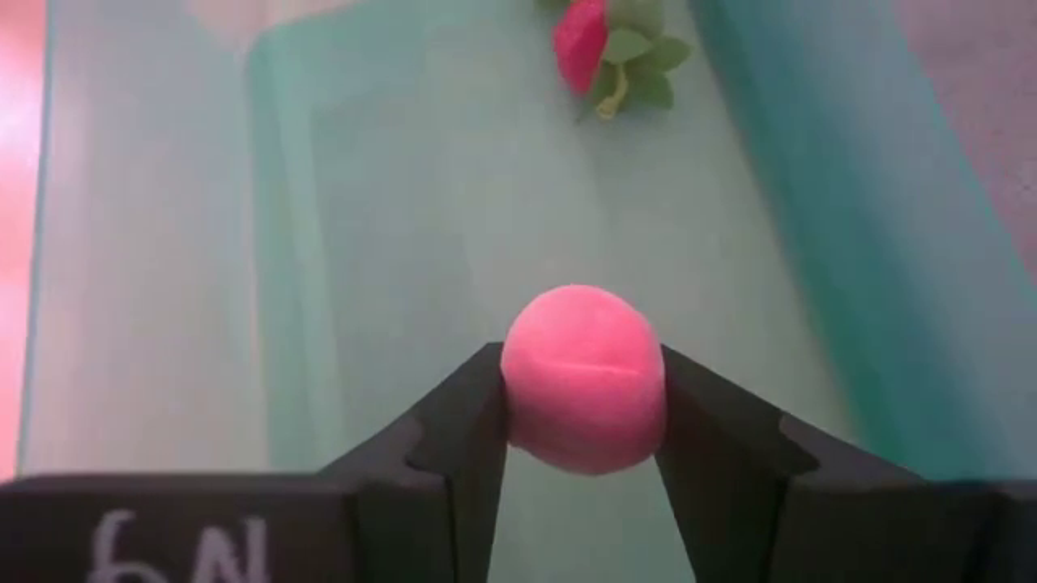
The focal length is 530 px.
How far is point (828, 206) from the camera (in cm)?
14.3
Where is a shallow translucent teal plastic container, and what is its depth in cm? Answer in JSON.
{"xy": [329, 183], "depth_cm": 18.5}
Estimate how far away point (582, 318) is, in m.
0.10
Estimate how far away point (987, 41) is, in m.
0.16
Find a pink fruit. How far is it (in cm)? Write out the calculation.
Location: (580, 31)
Edges: (554, 46), (605, 46)
Apparent size = 605 - 554 = 51 px
Actual size ≈ 1.6 cm
Distance = focal length × actual size / apparent size = 530 × 1.6 / 51 = 16.6 cm
